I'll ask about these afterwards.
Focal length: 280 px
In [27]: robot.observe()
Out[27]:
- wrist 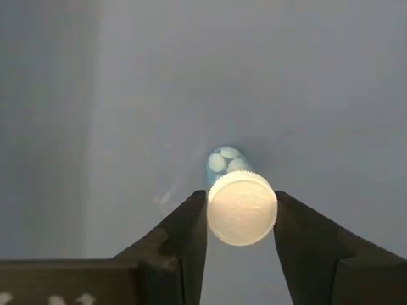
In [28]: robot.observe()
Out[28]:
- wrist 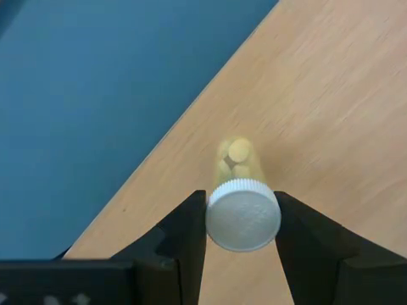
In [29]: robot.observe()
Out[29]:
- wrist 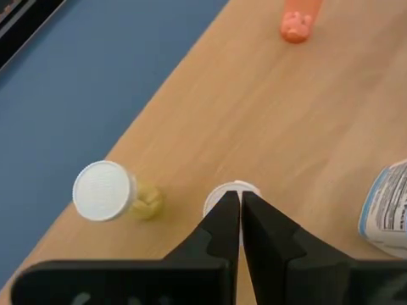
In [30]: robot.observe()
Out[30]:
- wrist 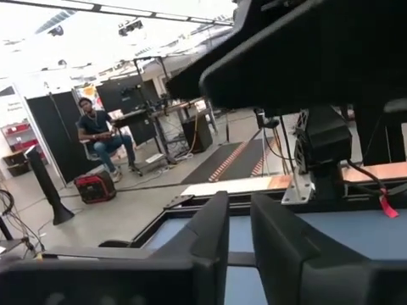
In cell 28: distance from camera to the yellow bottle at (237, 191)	0.092 m
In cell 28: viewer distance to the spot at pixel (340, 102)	0.151 m
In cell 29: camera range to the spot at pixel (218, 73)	0.195 m
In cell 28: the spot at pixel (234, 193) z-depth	0.093 m
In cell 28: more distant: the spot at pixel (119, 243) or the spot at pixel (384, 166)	the spot at pixel (119, 243)
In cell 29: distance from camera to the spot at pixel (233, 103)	0.187 m
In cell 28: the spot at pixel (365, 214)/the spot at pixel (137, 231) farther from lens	the spot at pixel (137, 231)
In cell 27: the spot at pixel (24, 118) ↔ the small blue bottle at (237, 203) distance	0.124 m
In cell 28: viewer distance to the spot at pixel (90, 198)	0.231 m
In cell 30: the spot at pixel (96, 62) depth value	4.570 m
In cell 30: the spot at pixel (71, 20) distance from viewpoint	4.295 m
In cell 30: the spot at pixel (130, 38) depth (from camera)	4.669 m
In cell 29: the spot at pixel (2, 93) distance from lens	0.266 m
